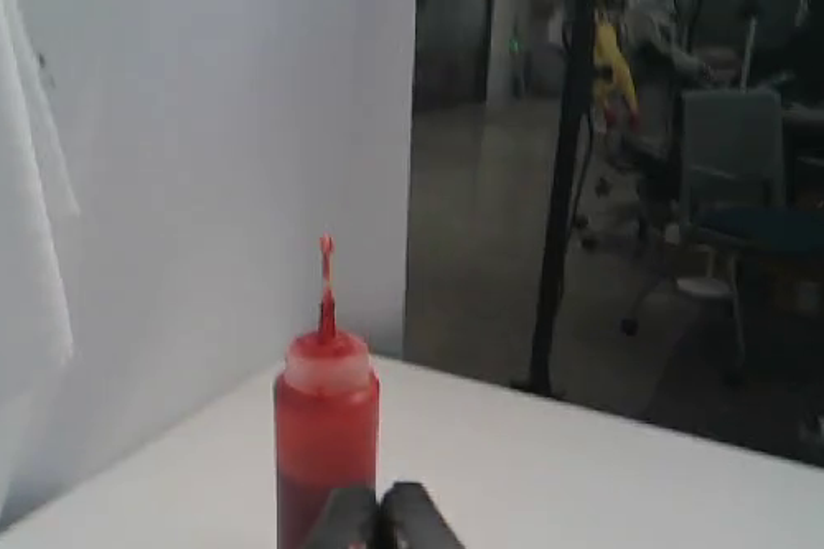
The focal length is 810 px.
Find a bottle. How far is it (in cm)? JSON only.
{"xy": [328, 426], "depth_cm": 50.4}
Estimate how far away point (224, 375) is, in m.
0.816
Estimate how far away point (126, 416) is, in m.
0.717
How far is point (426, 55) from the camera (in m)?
5.212
